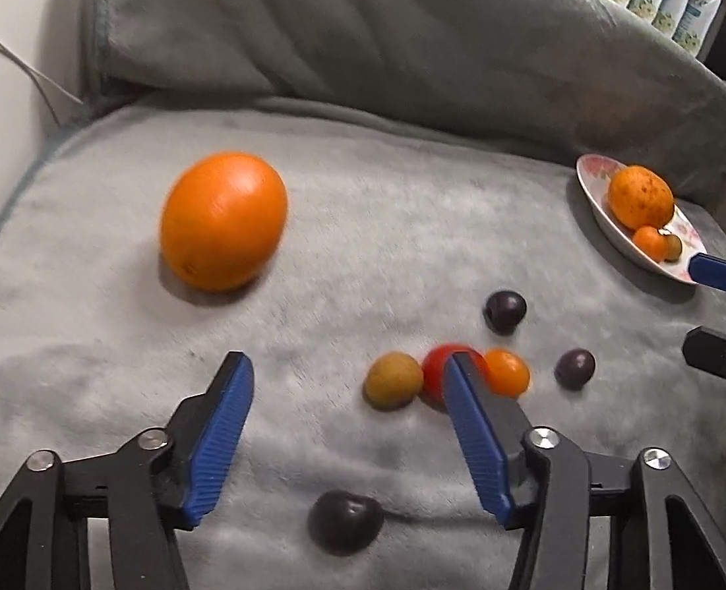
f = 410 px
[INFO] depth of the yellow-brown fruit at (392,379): 17.6 cm
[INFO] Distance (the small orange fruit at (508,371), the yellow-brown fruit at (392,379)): 6.3 cm
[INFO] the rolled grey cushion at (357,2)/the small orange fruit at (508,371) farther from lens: the rolled grey cushion
